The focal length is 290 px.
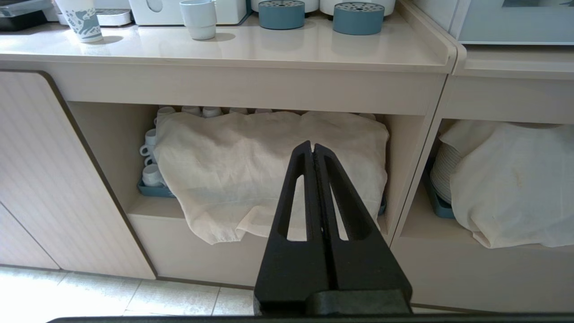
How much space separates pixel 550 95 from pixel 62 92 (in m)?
1.035

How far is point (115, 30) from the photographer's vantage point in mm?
776

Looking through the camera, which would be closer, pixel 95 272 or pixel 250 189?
pixel 250 189

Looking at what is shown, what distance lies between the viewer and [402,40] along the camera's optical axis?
0.656 meters

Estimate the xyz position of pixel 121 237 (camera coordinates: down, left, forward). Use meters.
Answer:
(0.261, 0.575, 1.018)

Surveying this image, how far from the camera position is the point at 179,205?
3.161 feet

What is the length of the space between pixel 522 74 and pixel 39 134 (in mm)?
1107

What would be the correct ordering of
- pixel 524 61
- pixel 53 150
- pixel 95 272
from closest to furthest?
pixel 524 61, pixel 53 150, pixel 95 272

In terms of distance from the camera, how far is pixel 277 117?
0.943m

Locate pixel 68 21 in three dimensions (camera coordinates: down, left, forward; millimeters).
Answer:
(-320, 491, 660)

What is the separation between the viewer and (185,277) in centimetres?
115.2

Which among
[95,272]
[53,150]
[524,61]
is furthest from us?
[95,272]

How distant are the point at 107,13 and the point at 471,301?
147.6cm

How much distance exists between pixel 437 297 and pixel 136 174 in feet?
3.701

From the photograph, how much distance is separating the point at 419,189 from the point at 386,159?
0.615 feet

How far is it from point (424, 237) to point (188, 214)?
71.1 cm

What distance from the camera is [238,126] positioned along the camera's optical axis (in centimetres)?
91.4

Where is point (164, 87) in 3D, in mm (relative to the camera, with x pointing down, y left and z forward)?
(-166, 264, 636)

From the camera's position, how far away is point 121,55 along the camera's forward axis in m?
0.612

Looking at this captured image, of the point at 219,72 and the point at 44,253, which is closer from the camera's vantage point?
the point at 219,72

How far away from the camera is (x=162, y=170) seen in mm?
920

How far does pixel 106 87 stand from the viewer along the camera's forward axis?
0.658m
